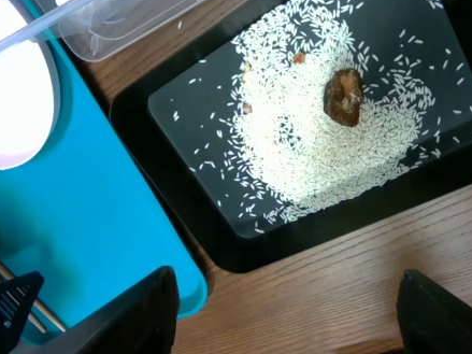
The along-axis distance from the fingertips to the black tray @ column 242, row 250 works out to 0.200 metres.
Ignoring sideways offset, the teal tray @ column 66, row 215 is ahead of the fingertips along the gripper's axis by 0.242 metres.
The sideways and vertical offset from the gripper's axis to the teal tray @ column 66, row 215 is 0.240 metres to the left and 0.141 metres down.
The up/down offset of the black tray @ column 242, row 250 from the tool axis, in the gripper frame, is 0.150 metres down.
